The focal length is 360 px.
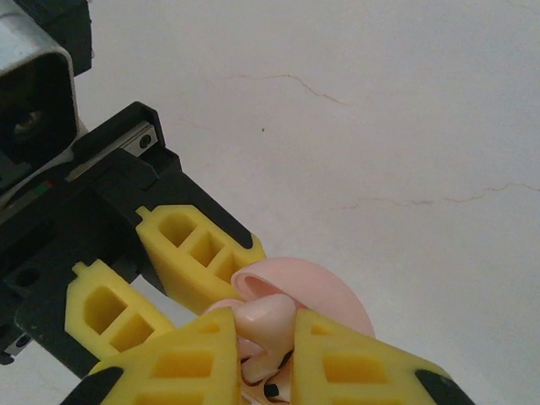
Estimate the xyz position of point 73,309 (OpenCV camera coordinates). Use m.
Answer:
(-0.054, 0.029, 0.096)

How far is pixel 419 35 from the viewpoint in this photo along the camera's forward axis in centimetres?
38.2

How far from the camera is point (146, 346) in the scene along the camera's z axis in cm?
7.1

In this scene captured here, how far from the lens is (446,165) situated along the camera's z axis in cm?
32.9

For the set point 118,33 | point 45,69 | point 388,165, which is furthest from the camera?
point 118,33

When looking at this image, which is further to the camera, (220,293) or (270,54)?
(270,54)

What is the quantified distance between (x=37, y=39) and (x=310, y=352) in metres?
0.078

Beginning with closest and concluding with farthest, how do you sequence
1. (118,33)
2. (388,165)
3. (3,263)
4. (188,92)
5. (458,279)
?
(3,263) < (458,279) < (388,165) < (188,92) < (118,33)

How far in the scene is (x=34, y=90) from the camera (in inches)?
2.76

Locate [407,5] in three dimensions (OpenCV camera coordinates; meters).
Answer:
(0.153, -0.219, 0.398)

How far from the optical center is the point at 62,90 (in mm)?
77

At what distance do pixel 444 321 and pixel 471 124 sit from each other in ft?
0.605

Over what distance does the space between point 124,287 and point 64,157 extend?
0.177ft

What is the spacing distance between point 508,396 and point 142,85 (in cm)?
43.2

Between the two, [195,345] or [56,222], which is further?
[56,222]

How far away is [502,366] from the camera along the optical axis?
0.888 ft

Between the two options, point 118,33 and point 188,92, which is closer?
point 188,92

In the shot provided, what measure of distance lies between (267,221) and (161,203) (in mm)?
209

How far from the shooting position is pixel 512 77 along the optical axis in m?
0.355

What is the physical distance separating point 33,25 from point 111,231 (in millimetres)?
79

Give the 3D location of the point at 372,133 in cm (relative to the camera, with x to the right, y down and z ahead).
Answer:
(9.8, -6.6, 34.6)

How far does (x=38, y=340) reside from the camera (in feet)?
0.305

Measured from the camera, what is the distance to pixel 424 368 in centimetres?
6.4
